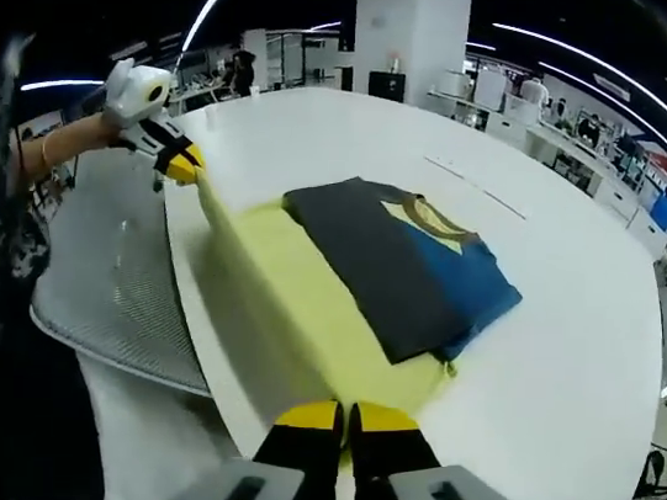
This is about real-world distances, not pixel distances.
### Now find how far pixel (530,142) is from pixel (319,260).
approximately 259.0 centimetres

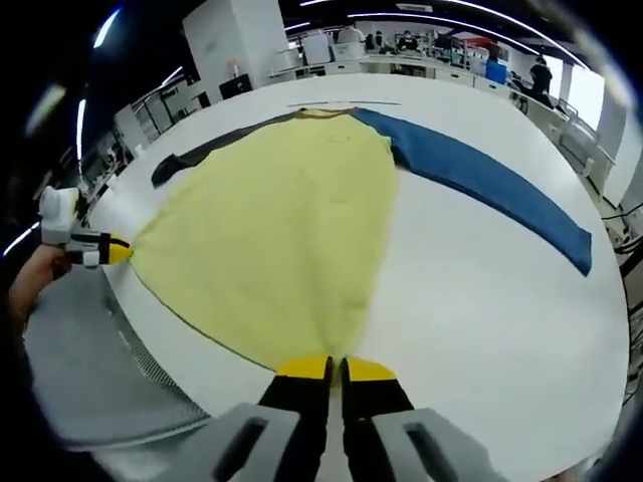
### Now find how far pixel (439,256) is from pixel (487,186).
approximately 12.7 centimetres

